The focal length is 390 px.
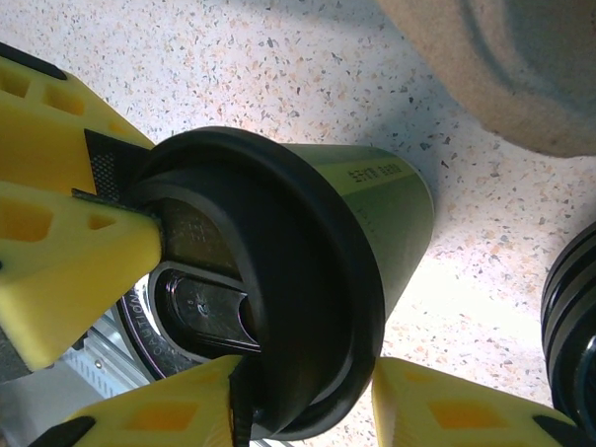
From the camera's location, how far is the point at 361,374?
87 mm

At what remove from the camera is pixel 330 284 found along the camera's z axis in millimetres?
85

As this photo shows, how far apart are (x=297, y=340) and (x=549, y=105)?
0.202 feet

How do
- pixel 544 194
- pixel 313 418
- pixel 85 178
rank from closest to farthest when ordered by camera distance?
pixel 313 418 < pixel 85 178 < pixel 544 194

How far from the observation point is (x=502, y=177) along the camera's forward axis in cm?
15.8

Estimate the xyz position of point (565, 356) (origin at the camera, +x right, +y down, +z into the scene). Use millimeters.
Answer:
(74, 37, 104)

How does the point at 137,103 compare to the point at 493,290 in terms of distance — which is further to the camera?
the point at 137,103

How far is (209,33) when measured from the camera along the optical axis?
223 mm

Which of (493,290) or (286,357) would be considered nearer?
(286,357)

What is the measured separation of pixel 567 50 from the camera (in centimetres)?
6.8

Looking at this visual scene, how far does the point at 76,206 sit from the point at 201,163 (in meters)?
0.030

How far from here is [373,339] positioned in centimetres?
8.6

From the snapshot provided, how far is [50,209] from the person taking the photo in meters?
0.082

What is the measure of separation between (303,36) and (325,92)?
2.9 centimetres

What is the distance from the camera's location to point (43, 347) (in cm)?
8.1

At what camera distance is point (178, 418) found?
0.069 metres

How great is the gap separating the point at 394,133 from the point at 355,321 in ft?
0.385

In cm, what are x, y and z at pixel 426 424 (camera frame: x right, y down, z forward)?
(2.0, 3.2, 5.9)

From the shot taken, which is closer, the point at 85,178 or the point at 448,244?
the point at 85,178

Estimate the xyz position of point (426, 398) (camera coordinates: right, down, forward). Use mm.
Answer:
(23, 31, 67)

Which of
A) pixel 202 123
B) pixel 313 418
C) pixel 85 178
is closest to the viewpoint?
pixel 313 418

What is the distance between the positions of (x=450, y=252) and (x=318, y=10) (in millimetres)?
130
